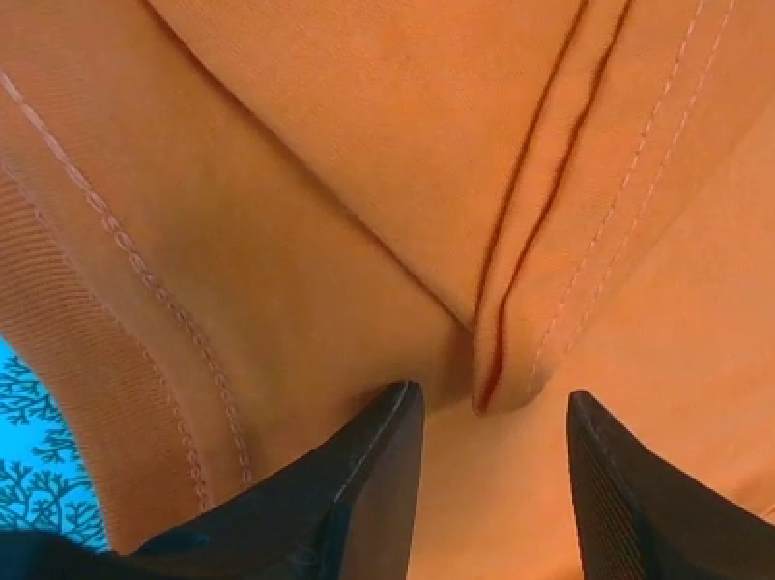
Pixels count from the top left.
**Give the lateral move that would center the gripper on the orange cloth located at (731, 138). Measure in mm.**
right: 46

**How far in the gripper's pointing direction does the orange cloth lie beyond the fingertips in mm? Digits only.**
37

